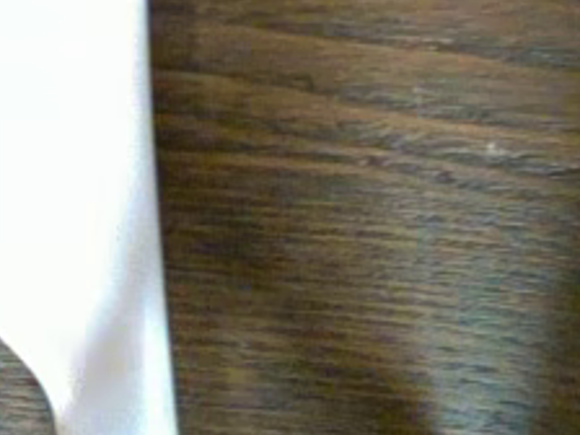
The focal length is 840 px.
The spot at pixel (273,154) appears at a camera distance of 8.1 cm.
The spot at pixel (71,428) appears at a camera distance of 8.7 cm.
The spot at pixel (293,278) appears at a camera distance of 8.5 cm.
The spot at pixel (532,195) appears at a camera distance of 8.4 cm.
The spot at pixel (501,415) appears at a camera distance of 9.2 cm.
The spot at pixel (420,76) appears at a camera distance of 7.9 cm.
